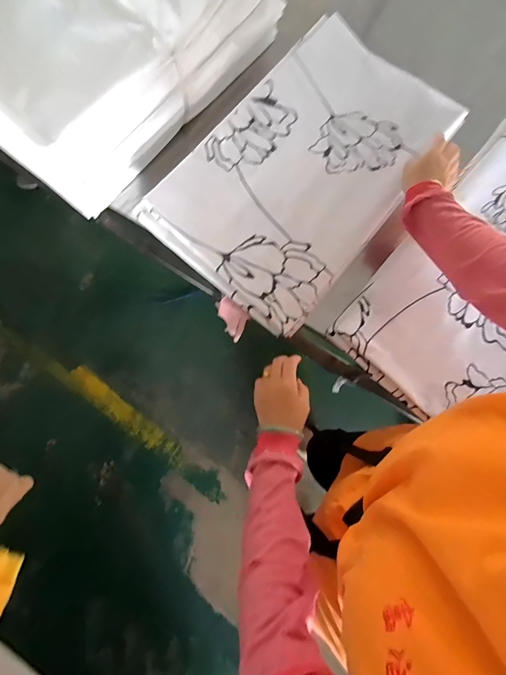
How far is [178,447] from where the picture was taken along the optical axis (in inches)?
51.63

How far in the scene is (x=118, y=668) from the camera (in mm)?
1140

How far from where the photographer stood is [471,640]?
20.9cm

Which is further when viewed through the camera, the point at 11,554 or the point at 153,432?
the point at 153,432

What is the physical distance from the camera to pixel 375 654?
23.6cm

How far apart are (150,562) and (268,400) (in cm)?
117.4

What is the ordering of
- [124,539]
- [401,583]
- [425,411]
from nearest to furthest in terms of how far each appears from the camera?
[401,583], [425,411], [124,539]

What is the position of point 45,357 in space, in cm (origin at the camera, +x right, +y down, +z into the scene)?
(-82.9, 7.7, 137.8)

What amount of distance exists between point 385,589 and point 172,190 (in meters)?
0.576

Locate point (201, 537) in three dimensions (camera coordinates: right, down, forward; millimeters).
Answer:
(-178, 680, 1243)

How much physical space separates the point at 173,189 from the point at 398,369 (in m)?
0.482

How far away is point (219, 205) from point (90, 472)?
1.214 meters

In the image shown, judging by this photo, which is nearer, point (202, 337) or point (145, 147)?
point (145, 147)

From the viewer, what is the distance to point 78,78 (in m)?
0.517

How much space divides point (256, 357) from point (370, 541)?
3.958 ft

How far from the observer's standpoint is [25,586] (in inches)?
43.16

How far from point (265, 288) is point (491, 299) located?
0.307 meters

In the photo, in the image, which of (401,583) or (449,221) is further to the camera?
(449,221)

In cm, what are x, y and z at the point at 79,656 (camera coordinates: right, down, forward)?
(-52.0, 94.4, 108.5)

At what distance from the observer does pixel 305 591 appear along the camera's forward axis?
15.23 inches

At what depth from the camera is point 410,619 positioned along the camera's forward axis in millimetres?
236

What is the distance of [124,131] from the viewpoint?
601 mm

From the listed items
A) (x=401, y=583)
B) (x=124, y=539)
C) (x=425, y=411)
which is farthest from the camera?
(x=124, y=539)
